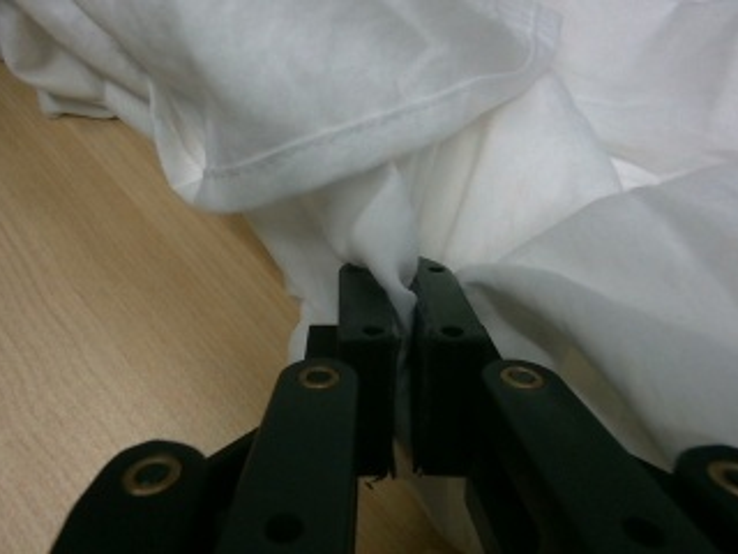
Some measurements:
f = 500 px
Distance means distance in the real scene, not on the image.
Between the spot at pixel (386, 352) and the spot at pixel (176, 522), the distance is 37mm.
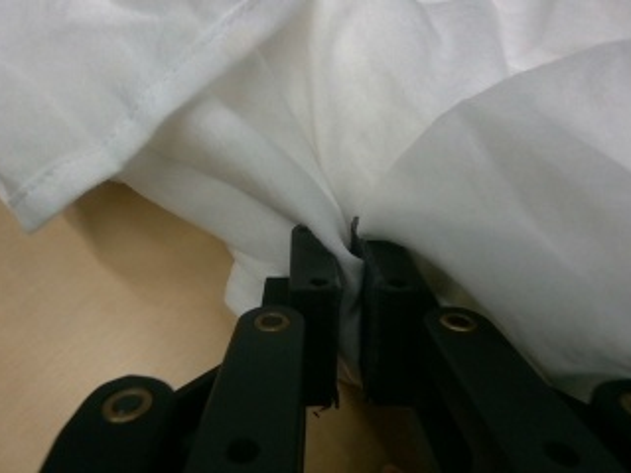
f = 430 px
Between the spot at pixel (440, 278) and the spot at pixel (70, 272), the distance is 120mm.
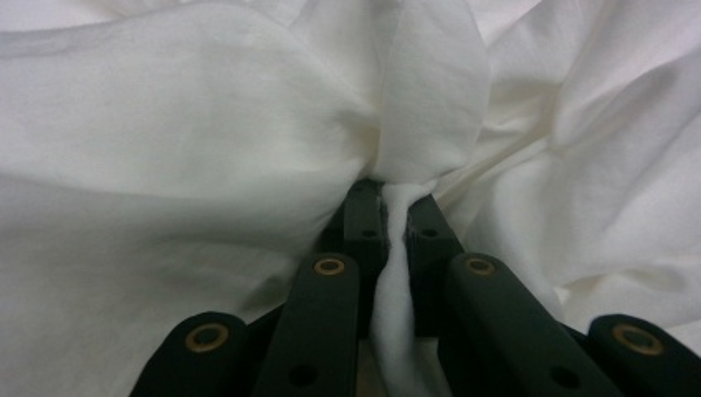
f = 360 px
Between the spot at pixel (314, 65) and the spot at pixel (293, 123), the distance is 20mm.
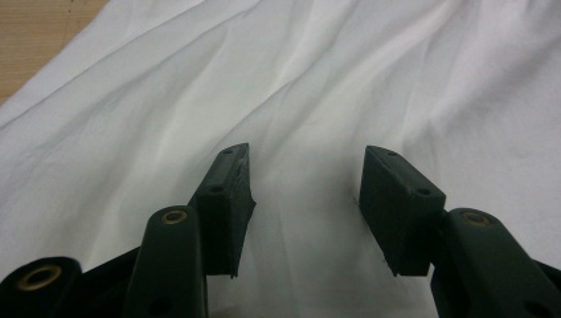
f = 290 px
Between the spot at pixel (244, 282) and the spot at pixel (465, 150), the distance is 131mm.
